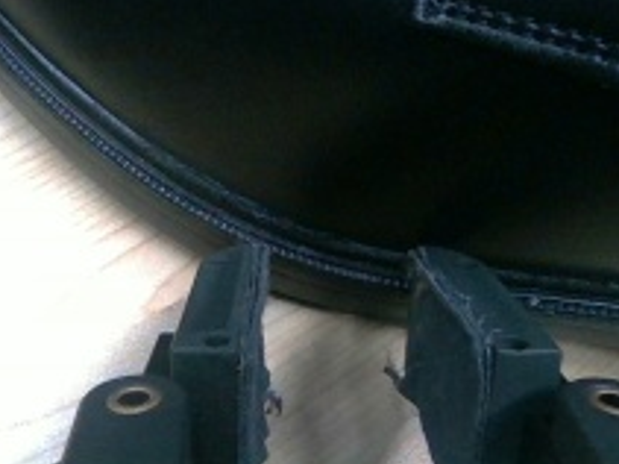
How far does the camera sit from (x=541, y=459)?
0.245ft

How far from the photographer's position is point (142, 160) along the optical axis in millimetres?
105

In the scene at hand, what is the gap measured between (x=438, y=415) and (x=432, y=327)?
0.039 ft

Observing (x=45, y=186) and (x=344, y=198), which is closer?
(x=344, y=198)

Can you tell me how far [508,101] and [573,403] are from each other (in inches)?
1.83

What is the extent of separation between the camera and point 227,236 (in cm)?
10.2

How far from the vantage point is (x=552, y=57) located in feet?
0.30

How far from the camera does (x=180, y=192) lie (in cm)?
10.5

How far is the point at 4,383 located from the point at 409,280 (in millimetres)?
74

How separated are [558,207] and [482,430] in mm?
38

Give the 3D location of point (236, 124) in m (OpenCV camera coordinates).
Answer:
(-0.012, -0.017, 0.101)

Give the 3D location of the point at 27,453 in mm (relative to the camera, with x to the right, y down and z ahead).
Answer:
(-49, 38, 105)

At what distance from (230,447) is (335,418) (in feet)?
0.14

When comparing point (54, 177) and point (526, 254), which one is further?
point (54, 177)

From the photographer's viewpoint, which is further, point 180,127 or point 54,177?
point 54,177

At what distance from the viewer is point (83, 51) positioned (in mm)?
108

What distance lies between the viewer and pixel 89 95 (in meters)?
0.10

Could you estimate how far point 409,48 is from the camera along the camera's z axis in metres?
0.10

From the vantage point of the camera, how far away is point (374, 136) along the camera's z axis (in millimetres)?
106

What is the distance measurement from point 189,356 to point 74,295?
0.193 feet

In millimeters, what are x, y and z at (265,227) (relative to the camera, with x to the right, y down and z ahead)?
(-7, -1, 103)
